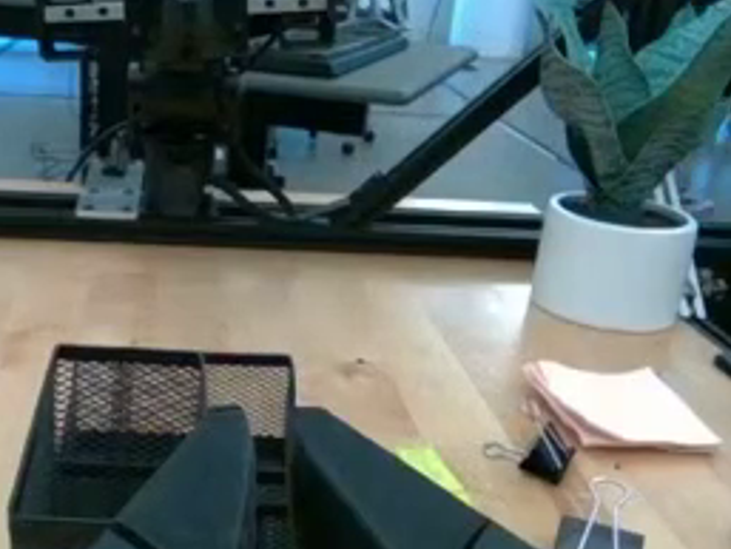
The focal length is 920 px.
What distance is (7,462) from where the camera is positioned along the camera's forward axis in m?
0.422

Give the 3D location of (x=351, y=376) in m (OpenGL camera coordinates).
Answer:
(-0.011, -0.061, -0.560)

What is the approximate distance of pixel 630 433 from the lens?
522mm

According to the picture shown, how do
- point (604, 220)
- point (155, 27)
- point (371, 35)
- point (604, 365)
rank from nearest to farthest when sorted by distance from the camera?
point (155, 27)
point (604, 365)
point (604, 220)
point (371, 35)

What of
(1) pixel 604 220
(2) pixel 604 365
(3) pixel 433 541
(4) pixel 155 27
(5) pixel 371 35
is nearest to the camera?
(3) pixel 433 541

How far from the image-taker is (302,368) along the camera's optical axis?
56.4 centimetres

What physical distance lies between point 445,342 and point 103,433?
293 mm

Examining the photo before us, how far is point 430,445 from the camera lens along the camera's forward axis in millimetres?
500

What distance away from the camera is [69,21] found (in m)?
0.545

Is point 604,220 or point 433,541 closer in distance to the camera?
point 433,541

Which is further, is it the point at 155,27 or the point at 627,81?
the point at 627,81

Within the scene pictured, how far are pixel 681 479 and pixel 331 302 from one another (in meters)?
0.261

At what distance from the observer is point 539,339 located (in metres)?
0.652

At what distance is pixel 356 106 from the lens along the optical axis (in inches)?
47.20

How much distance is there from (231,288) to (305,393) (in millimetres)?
165

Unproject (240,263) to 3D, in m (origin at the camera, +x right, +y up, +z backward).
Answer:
(-0.101, 0.009, -0.728)

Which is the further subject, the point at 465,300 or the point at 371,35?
the point at 371,35

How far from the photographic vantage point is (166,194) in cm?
74.9

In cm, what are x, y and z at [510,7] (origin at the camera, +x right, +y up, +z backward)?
(69.1, 133.1, -482.0)

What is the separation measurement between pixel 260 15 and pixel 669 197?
33.9 centimetres

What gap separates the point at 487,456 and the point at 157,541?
1.443ft

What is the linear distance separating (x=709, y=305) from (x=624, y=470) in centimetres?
38.8

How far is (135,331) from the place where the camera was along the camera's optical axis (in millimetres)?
580
